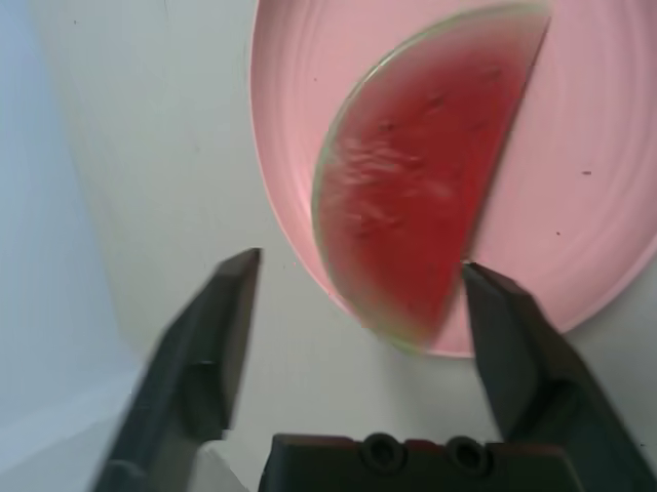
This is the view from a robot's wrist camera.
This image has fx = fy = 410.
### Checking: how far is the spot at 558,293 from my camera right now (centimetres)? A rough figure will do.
Approx. 13 centimetres.

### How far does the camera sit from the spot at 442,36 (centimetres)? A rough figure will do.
Approx. 13 centimetres.

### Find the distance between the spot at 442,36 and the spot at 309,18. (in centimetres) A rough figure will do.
Approx. 7 centimetres.

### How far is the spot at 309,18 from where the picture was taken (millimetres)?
Approx. 173 millimetres.

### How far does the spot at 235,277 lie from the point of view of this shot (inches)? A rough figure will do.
Approx. 4 inches.

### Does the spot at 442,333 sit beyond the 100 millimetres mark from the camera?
Yes.

